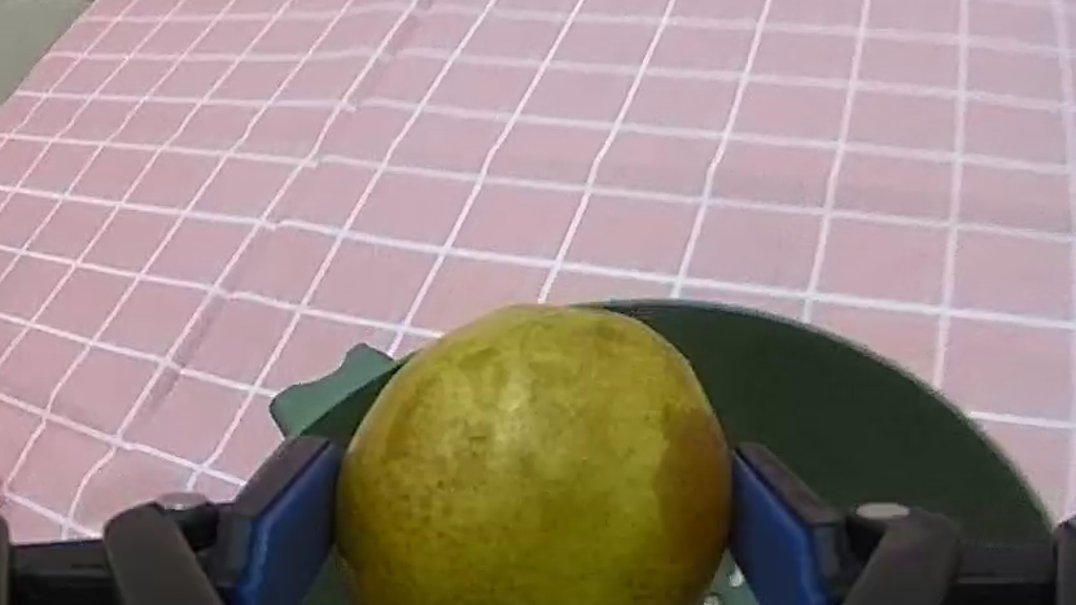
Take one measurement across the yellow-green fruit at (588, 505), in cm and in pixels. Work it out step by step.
Real span: about 5.1 cm
Endpoints: (337, 505), (729, 505)
Apparent span = 729 - 337 = 392 px
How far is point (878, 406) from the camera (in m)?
0.211
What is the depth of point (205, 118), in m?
0.492
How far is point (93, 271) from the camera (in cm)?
42.7
